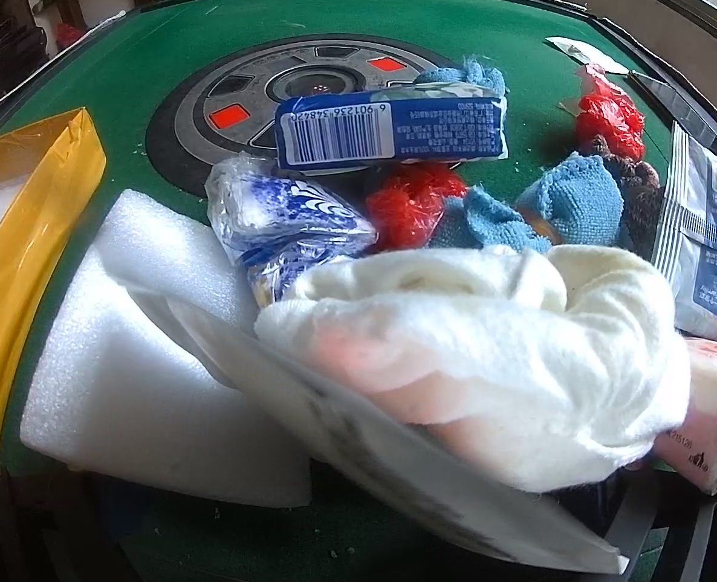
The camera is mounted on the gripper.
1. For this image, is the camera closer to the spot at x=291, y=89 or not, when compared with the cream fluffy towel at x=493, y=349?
no
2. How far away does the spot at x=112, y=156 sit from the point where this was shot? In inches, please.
7.2 inches
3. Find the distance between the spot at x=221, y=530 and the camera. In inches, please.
3.4 inches
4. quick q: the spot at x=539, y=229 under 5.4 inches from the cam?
yes
